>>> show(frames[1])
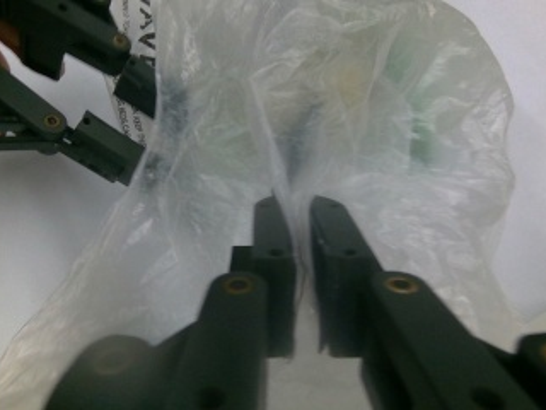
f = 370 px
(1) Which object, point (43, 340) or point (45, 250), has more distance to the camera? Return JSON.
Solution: {"estimate": "point (45, 250)"}
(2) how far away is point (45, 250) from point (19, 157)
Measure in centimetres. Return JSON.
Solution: {"estimate_cm": 7.3}
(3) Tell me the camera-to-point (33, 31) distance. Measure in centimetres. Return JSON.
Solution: {"estimate_cm": 15.9}
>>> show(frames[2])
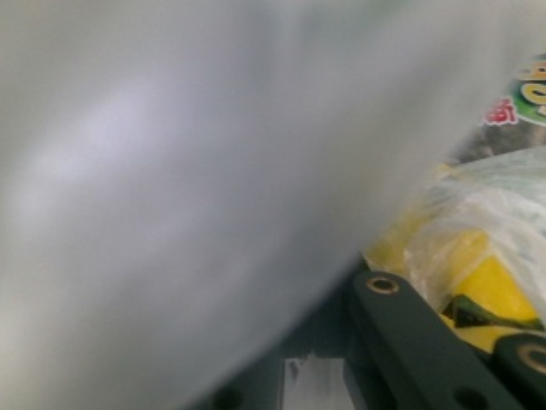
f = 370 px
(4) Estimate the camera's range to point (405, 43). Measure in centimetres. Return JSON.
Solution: {"estimate_cm": 15.9}
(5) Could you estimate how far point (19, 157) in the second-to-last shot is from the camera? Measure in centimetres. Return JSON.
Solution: {"estimate_cm": 24.7}
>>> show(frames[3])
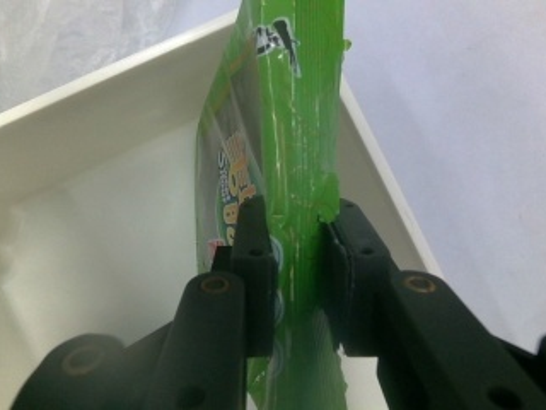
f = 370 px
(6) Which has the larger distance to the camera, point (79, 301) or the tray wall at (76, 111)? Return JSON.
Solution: {"estimate": "point (79, 301)"}
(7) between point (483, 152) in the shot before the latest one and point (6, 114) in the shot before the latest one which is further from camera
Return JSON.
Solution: {"estimate": "point (6, 114) in the shot before the latest one"}
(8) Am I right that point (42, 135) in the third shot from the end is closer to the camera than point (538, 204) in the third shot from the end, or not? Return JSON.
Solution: {"estimate": true}
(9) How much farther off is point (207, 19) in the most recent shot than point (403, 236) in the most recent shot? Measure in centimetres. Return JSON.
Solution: {"estimate_cm": 7.2}
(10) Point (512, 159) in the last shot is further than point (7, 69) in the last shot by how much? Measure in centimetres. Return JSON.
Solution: {"estimate_cm": 8.3}
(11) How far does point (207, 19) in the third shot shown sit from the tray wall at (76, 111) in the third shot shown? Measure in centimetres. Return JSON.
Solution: {"estimate_cm": 11.3}
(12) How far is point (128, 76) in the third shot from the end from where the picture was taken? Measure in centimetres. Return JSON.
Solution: {"estimate_cm": 16.4}
